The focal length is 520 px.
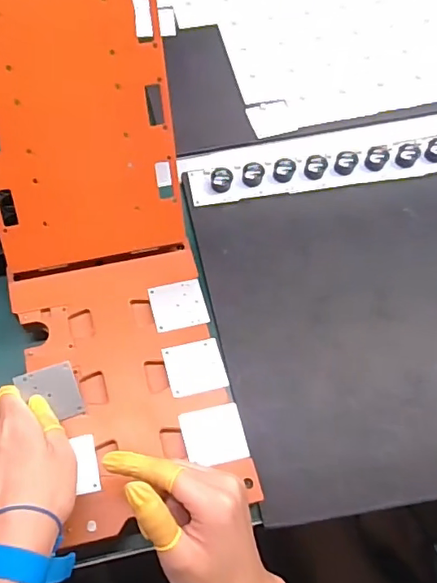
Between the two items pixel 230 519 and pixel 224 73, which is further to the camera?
pixel 224 73

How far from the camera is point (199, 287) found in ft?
1.562

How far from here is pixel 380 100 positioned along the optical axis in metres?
0.651

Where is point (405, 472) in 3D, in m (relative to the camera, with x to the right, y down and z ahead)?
(0.154, 0.154, 0.449)

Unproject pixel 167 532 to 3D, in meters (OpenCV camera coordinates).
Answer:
(-0.033, 0.154, 0.317)

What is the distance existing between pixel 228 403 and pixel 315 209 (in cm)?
24.4

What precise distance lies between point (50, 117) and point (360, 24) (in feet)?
1.496

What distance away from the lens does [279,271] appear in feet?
1.758

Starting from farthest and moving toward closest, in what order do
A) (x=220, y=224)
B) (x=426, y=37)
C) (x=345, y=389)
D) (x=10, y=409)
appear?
(x=426, y=37) > (x=220, y=224) > (x=345, y=389) > (x=10, y=409)

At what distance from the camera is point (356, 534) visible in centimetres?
90.1

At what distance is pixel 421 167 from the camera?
1.963ft

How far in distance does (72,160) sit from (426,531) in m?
0.846

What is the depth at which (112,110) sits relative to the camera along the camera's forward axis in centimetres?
43.0

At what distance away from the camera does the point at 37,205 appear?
0.437m

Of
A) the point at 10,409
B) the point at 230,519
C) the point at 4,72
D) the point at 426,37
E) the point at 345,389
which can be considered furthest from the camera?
the point at 426,37

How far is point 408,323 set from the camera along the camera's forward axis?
511 millimetres

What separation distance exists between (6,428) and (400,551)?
0.801 metres

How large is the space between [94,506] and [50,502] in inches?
2.39

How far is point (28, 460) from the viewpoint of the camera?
335mm

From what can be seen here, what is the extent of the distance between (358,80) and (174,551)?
56.6 cm

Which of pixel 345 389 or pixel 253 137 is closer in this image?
pixel 345 389

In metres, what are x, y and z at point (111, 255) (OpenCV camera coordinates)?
(-0.099, -0.031, 0.471)

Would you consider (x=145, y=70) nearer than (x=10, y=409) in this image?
No
